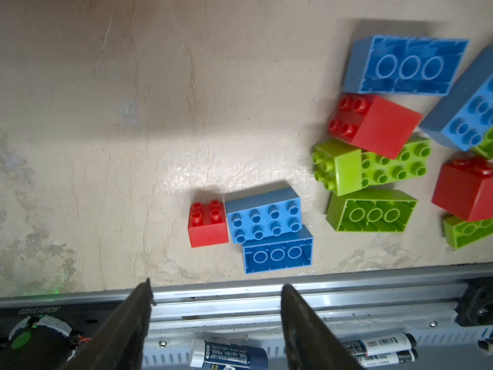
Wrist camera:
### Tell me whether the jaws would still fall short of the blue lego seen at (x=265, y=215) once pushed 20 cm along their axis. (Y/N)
N

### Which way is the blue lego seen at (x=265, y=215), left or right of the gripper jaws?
Right, no doubt.

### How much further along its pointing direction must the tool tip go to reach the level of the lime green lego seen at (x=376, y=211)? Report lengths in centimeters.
Still 8.9 cm.

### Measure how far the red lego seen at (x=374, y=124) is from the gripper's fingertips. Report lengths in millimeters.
145 mm.

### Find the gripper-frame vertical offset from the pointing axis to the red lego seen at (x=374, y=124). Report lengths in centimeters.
The up/down offset of the red lego seen at (x=374, y=124) from the tool axis, in the gripper frame, is 5.6 cm up.

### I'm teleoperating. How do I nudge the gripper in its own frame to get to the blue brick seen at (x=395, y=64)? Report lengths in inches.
The TCP reaches the blue brick seen at (x=395, y=64) after a tool-frame translation of 4.7 in to the right, 3.5 in up and 3.5 in forward.

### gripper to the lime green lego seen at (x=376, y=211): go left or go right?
Right.

